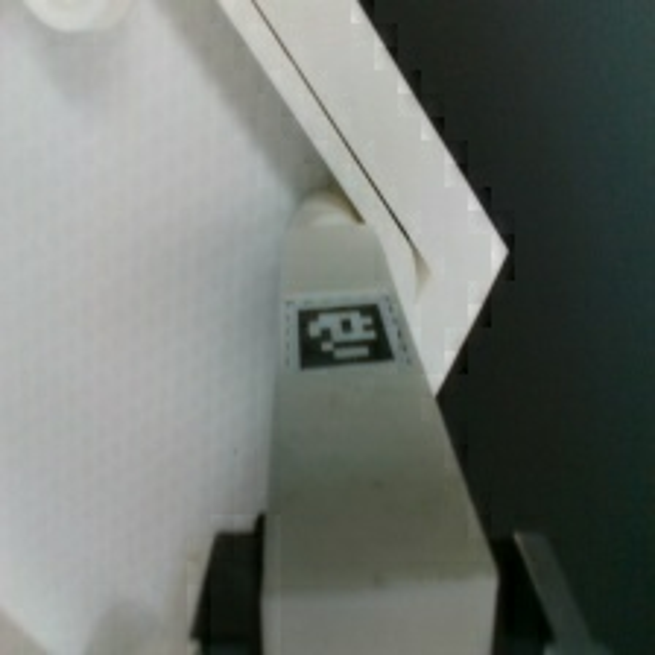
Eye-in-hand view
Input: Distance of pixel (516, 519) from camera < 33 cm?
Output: yes
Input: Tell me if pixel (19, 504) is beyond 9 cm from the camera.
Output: yes
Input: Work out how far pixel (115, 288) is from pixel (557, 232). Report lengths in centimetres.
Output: 18.1
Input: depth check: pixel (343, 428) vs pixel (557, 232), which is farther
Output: pixel (557, 232)
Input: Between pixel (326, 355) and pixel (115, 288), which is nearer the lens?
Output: pixel (326, 355)
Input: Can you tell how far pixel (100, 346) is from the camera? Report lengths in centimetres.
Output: 18.4
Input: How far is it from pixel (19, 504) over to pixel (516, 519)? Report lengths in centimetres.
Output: 22.0
